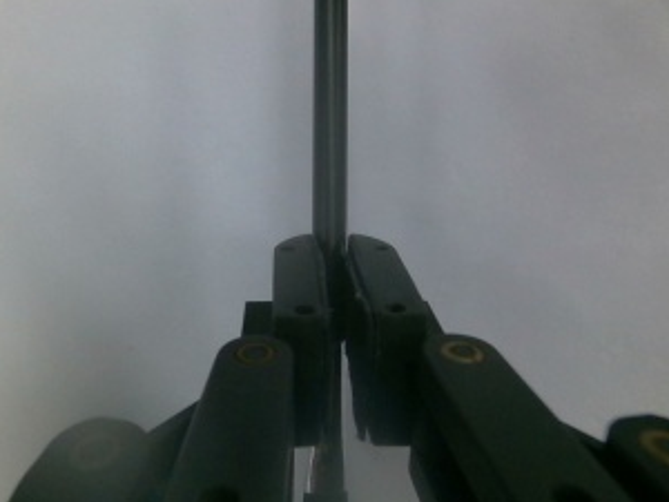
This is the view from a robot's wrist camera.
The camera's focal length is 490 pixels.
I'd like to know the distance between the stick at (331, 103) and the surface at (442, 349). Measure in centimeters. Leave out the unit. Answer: 4.9
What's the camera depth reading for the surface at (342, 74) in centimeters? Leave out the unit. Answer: 9.2
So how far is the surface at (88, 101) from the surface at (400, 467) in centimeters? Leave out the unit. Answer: 13.4
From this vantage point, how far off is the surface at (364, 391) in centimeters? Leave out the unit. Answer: 7.8
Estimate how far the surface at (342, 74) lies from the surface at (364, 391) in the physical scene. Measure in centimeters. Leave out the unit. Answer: 5.7
